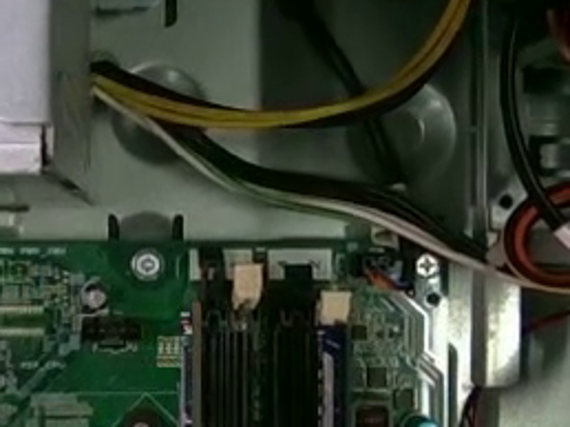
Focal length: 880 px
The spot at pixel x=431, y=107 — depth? 24.9 cm
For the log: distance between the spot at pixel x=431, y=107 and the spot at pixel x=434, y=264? 4.4 cm
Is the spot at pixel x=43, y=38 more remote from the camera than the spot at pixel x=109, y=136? nope
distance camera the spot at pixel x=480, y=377 24.7 cm
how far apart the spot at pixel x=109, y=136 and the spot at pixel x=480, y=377 12.0 cm
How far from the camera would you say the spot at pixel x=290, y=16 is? 24.3 cm
